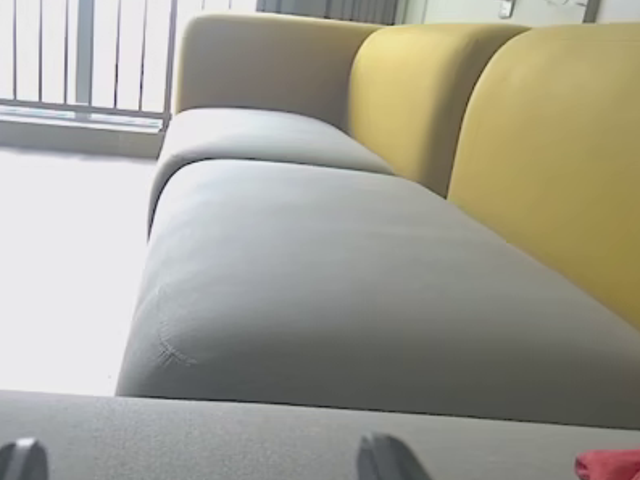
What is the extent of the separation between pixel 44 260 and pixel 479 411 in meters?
1.493

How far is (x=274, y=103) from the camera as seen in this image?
2769mm

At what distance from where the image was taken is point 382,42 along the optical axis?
2.402 m

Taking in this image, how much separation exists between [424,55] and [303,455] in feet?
5.330

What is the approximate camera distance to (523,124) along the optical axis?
55.07 inches

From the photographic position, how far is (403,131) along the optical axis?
2.001 m

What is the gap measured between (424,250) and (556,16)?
47.47 inches

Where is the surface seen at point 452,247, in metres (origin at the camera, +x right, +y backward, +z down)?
(0.169, -1.086, 0.012)

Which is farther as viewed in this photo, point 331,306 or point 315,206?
point 315,206

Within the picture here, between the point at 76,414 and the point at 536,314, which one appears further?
the point at 536,314

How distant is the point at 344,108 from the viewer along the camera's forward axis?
2.760m

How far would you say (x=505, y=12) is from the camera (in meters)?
2.325

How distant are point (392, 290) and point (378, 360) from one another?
0.466 ft

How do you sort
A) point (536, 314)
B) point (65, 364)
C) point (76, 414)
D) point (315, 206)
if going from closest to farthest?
point (76, 414), point (536, 314), point (315, 206), point (65, 364)

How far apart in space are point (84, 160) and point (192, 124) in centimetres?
119.8

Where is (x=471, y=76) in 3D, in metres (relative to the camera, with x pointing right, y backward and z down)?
(0.306, -1.770, -0.336)

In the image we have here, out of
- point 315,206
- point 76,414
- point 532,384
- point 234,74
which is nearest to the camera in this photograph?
point 76,414

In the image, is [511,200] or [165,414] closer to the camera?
[165,414]

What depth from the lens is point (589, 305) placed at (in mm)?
950

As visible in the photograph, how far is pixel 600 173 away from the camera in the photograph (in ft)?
3.721

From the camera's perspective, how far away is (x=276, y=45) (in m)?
2.747

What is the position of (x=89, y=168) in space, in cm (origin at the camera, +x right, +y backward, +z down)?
(-90.6, -307.2, -28.6)

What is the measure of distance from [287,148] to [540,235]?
73.2 centimetres
